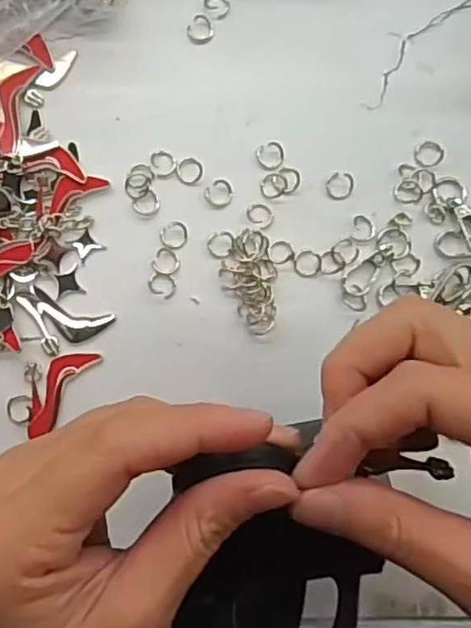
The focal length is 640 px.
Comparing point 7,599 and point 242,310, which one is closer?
point 7,599

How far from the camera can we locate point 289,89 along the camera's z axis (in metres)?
0.306

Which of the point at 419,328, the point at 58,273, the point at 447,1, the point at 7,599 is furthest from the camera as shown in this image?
the point at 447,1

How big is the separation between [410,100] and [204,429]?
215 mm

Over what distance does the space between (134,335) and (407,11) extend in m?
0.208

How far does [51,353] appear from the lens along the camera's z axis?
11.16 inches

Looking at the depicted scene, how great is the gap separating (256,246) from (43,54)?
137 millimetres

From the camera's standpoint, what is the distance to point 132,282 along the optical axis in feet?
0.952

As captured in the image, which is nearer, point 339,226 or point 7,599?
point 7,599

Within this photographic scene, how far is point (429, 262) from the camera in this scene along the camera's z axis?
30.7 centimetres

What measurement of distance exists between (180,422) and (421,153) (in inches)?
8.04

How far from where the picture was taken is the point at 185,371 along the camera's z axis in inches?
11.52

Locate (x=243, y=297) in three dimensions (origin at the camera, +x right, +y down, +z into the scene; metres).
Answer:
(0.003, -0.008, 0.295)

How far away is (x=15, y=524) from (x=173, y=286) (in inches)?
5.90

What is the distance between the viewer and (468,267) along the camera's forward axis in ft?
1.007

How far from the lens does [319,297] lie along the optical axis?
301 mm

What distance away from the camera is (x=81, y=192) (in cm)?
28.7

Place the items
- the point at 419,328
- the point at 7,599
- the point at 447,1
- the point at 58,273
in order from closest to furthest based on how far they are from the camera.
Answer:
the point at 7,599 < the point at 419,328 < the point at 58,273 < the point at 447,1

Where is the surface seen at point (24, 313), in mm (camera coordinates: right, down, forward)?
(-96, -1, 281)

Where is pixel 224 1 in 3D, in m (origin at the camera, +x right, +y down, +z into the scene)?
(-0.005, -0.155, 0.302)

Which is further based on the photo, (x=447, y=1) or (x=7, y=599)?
(x=447, y=1)

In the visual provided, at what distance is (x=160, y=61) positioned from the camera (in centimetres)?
29.9

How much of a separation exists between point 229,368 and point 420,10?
0.656ft
